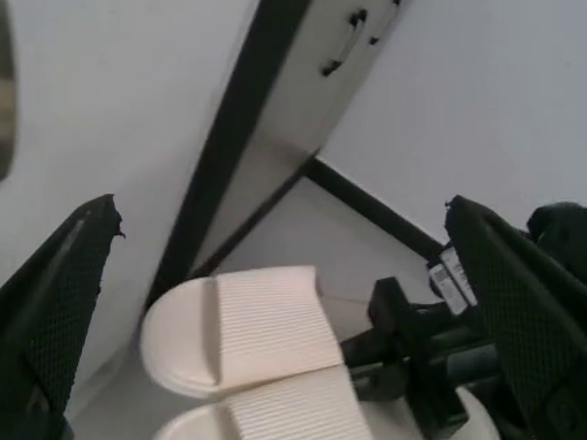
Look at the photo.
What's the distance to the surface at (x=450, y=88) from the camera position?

About 113.0 cm.

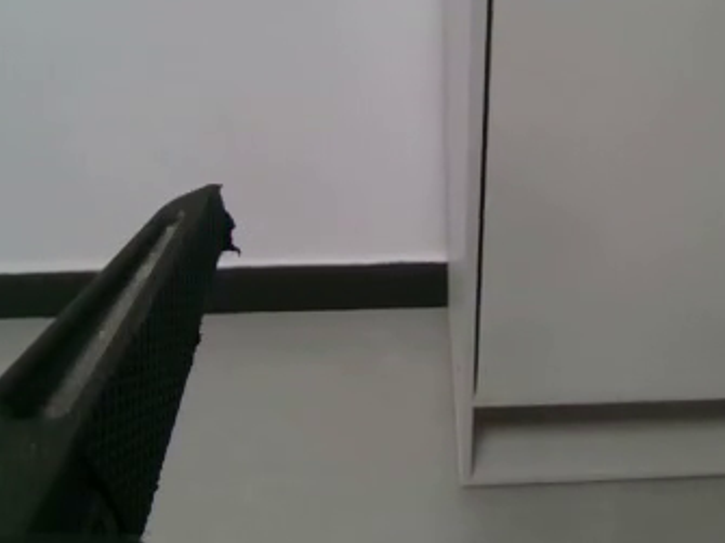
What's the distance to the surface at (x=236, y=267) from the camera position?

About 83.4 cm.

